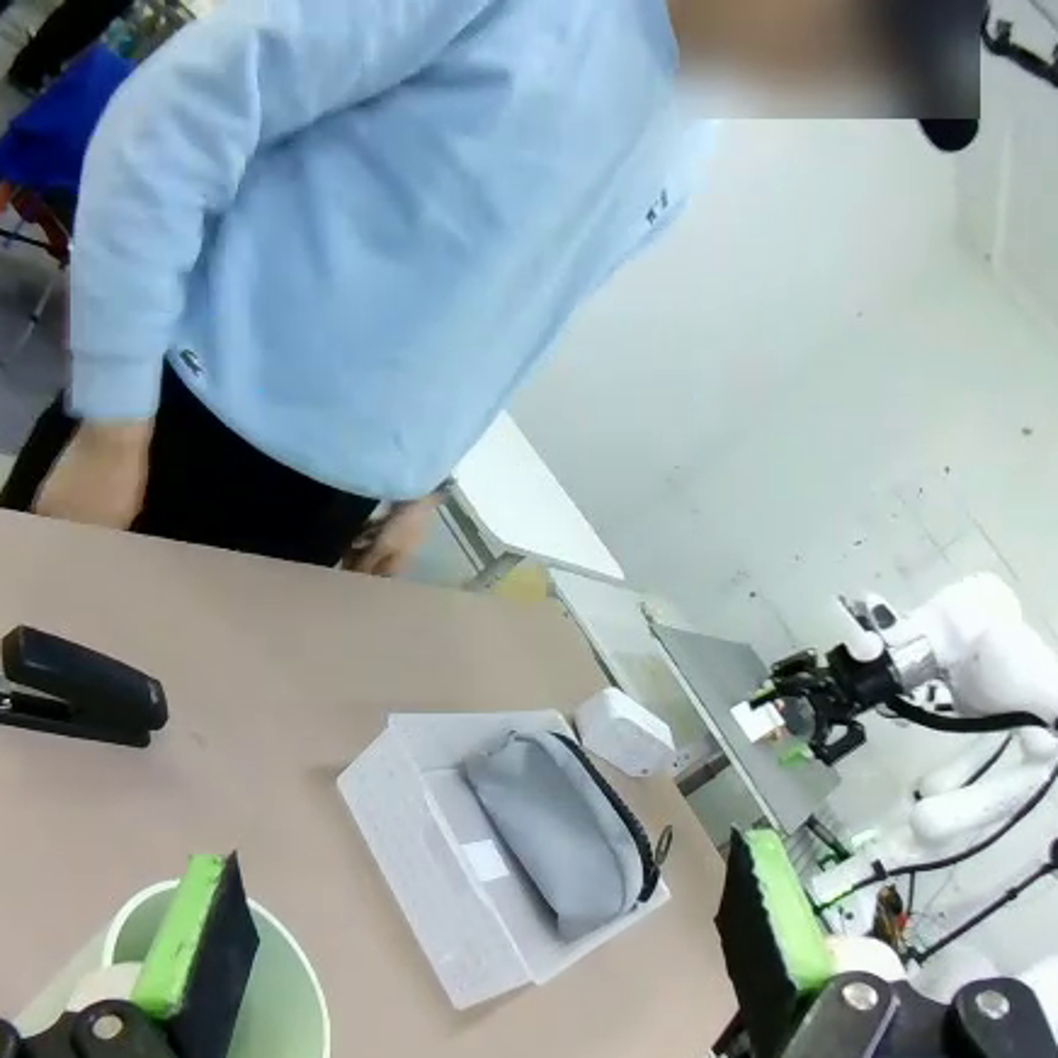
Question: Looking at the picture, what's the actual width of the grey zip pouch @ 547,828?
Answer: about 10.4 cm

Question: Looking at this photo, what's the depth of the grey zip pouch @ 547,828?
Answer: about 74.0 cm

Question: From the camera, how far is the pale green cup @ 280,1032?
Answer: about 28.8 cm

